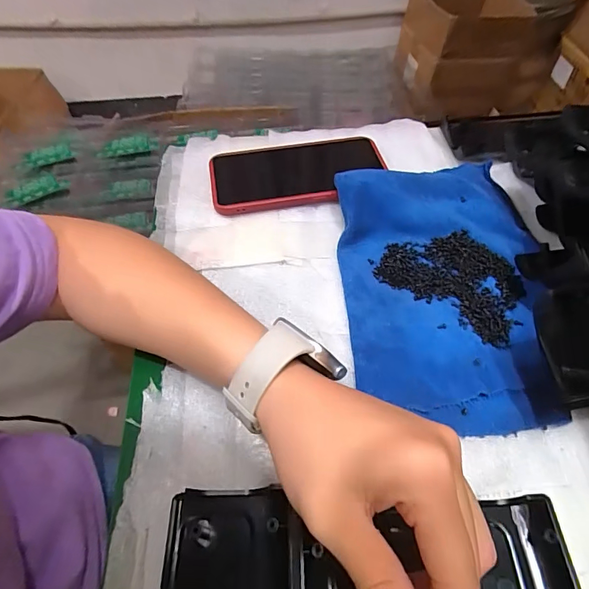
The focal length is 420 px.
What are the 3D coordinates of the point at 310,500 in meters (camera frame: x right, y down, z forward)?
(0.007, 0.084, 0.174)

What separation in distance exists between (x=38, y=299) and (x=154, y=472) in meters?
0.138

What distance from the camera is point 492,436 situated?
259 millimetres

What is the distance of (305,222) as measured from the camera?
14.39 inches

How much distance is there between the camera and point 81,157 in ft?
2.860

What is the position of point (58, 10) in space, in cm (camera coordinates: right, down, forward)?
(-73.2, -88.7, 128.9)

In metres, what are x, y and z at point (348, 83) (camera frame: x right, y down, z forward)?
(0.184, -0.717, 1.367)

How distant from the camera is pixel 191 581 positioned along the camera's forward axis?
22.4 centimetres

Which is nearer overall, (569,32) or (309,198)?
(309,198)

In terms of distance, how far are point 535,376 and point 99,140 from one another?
97.0 centimetres

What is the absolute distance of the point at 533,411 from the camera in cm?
26.3

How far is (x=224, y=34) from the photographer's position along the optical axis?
1.416 metres

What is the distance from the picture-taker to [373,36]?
1466 millimetres

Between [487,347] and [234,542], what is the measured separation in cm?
20.1

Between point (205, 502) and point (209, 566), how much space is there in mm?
30

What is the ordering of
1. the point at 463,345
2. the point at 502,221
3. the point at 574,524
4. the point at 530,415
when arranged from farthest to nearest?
the point at 502,221, the point at 463,345, the point at 530,415, the point at 574,524

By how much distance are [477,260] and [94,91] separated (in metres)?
1.660

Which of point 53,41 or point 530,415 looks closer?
point 530,415

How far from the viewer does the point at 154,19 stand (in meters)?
1.340

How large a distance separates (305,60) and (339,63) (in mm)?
117

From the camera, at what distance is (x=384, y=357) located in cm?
28.6

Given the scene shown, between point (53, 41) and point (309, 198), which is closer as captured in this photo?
point (309, 198)

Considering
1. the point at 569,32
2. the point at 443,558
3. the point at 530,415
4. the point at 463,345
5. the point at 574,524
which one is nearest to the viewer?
the point at 443,558
